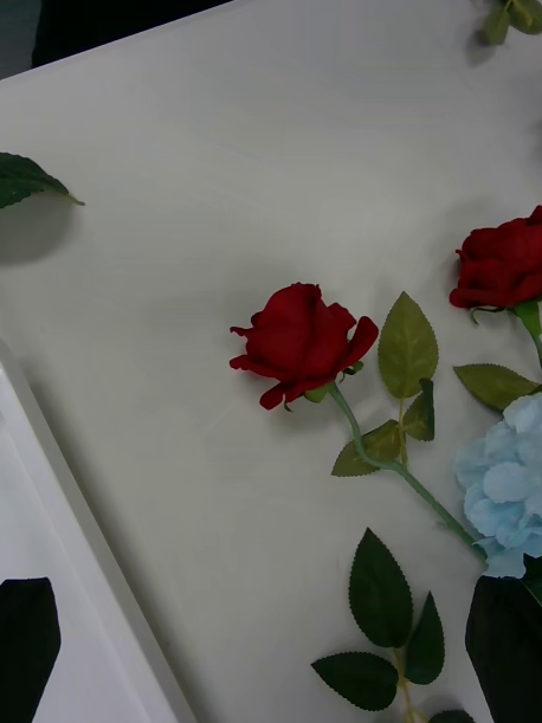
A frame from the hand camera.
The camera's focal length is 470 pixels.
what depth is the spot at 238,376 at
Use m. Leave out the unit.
0.339
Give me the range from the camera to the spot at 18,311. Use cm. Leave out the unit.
32.0
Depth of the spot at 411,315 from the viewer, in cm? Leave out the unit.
33.6
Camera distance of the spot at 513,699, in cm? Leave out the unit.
8.6
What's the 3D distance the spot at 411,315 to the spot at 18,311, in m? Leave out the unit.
0.278
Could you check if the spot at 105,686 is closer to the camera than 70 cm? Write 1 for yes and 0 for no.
1
